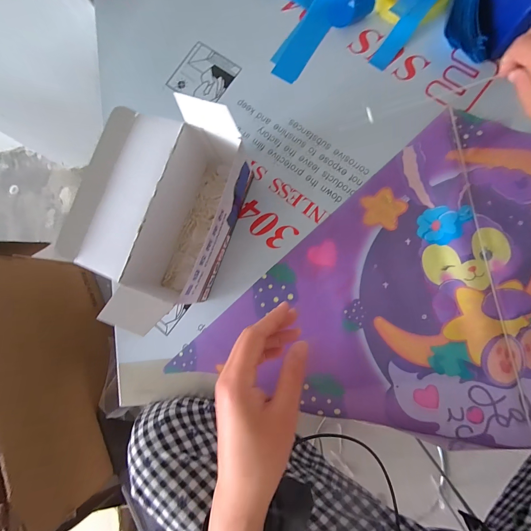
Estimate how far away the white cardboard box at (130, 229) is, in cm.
38.2
